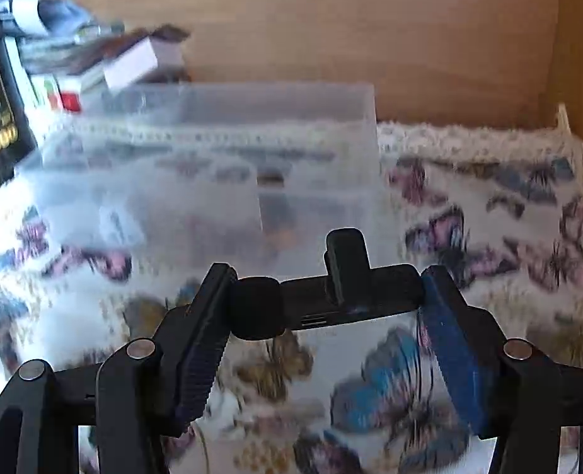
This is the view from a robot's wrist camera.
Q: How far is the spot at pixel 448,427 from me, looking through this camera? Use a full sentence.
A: The z-distance from the camera to the spot at pixel 448,427 is 15.7 cm.
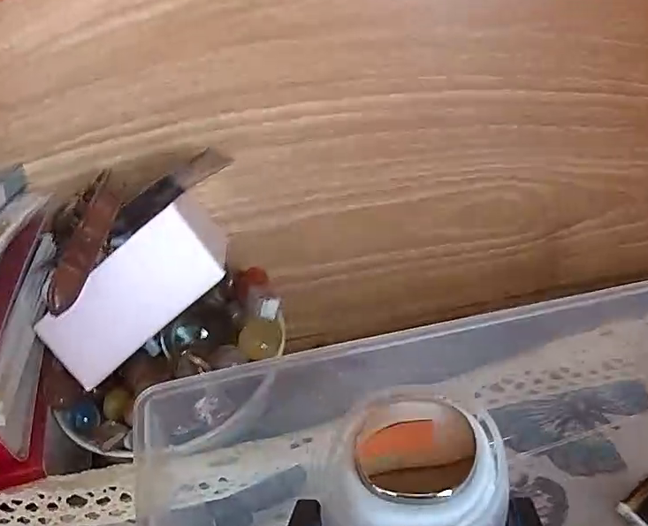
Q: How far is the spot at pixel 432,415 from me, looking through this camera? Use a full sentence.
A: The z-distance from the camera to the spot at pixel 432,415 is 10.3 cm.
